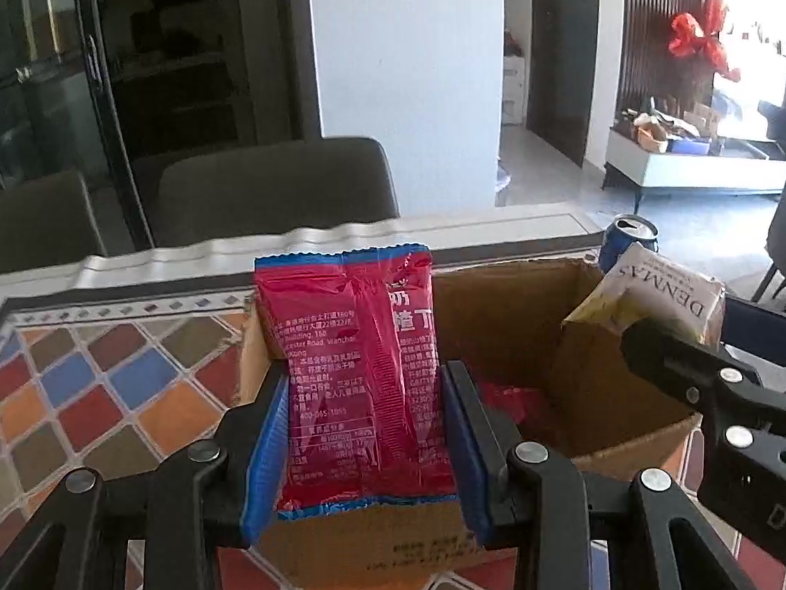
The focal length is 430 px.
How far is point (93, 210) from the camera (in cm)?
68.1
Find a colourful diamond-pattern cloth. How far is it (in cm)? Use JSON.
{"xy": [91, 402], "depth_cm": 36.2}
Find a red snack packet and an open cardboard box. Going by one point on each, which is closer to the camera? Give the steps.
Red snack packet: at (356, 383), depth ≈ 10.4 cm
Open cardboard box: at (509, 319), depth ≈ 28.7 cm
Compare the depths: 10.4 < 28.7
Closer: red snack packet
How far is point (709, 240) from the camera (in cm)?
181.0
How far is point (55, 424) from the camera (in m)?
0.333
